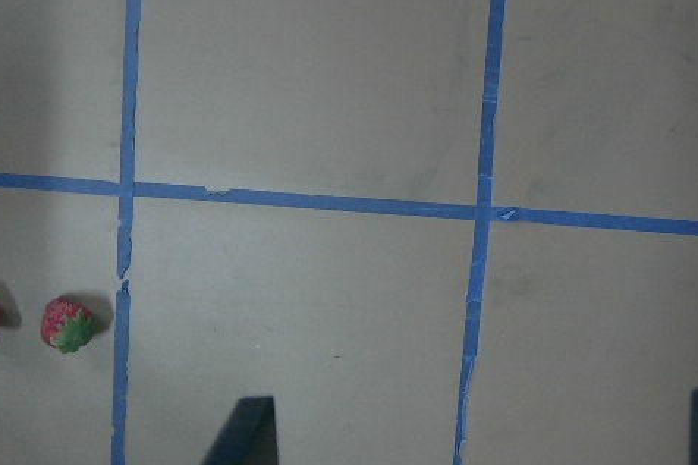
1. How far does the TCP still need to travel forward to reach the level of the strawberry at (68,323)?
Looks like 28.2 cm.
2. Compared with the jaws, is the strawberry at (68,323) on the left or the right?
Left!
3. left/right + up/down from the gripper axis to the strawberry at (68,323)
The gripper should go 25.4 cm to the left and 7.9 cm down.
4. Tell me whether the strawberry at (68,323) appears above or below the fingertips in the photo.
In the photo, the strawberry at (68,323) is above the fingertips.
